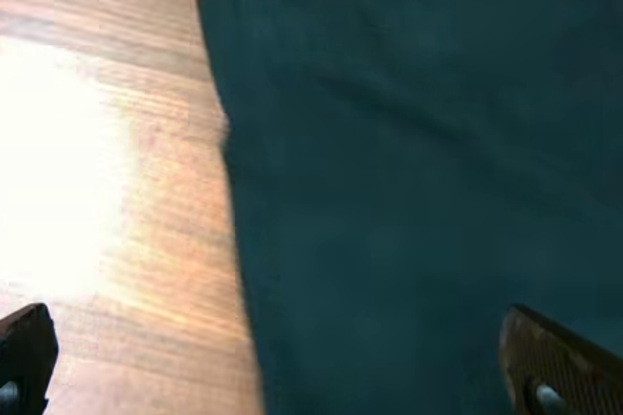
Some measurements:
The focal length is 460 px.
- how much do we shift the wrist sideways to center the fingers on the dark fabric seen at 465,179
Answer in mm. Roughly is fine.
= 110 to the right
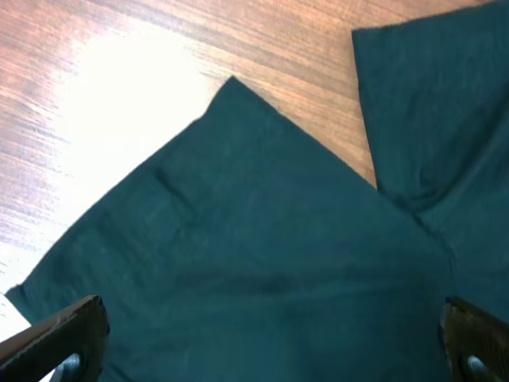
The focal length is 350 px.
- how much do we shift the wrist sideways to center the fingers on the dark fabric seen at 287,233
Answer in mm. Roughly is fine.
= 11 to the right
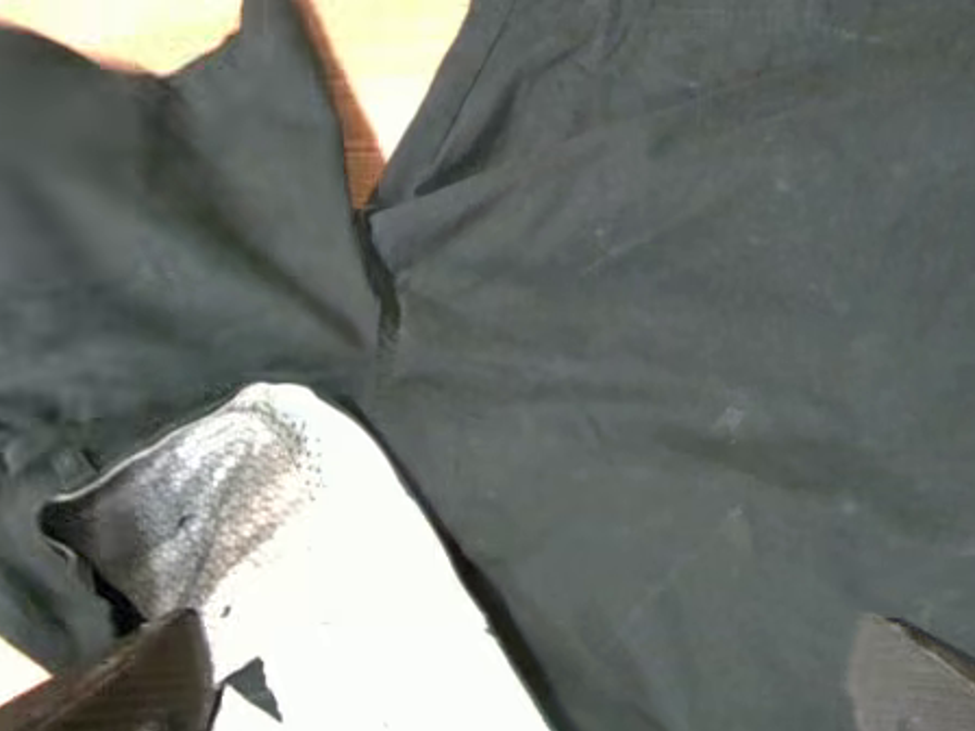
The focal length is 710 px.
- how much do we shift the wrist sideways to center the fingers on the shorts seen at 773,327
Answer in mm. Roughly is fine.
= 85 to the right
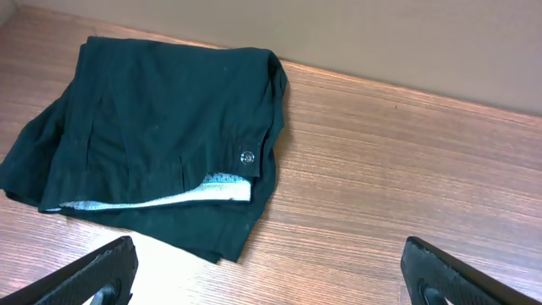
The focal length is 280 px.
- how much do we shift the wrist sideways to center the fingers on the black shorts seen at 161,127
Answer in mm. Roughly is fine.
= 132 to the left
